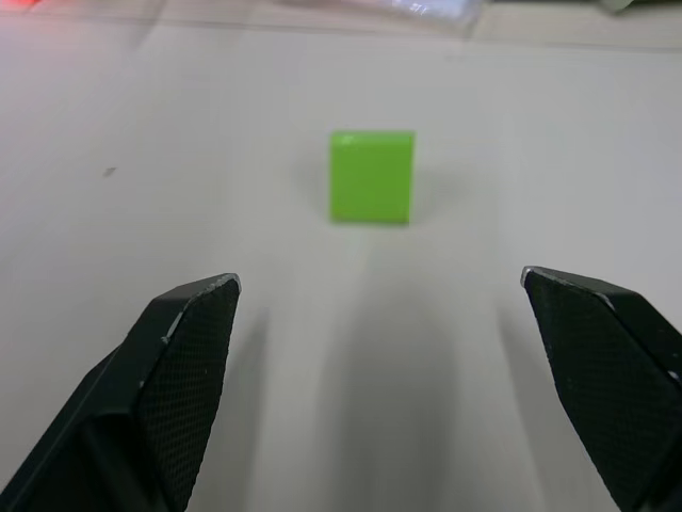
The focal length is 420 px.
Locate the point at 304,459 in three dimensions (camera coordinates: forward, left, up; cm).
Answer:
(9.9, 0.9, -4.9)

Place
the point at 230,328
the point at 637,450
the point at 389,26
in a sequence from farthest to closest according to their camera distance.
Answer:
the point at 389,26 → the point at 230,328 → the point at 637,450

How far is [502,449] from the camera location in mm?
98

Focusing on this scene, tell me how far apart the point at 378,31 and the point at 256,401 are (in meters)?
0.23

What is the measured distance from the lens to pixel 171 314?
2.71 inches

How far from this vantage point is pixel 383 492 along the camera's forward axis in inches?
3.69

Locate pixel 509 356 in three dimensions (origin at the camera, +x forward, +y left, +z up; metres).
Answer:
(0.113, -0.046, -0.028)

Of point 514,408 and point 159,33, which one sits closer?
point 514,408

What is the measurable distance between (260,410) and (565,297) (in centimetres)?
7.6

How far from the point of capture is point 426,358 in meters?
0.12

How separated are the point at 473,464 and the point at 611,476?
0.107ft

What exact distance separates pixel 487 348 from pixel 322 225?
0.07 meters

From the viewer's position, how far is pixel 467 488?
93 mm

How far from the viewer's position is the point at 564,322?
84 mm

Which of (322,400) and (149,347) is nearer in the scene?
(149,347)

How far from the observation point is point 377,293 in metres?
0.13

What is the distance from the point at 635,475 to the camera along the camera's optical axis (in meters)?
0.06

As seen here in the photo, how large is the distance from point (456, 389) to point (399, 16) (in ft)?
0.78

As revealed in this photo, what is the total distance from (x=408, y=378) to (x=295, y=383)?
0.03 meters

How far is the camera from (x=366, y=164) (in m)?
0.14

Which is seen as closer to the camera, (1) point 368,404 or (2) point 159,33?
(1) point 368,404

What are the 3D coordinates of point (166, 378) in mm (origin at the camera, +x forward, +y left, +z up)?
(63, 26, -19)

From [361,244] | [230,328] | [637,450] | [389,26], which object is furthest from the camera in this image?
[389,26]
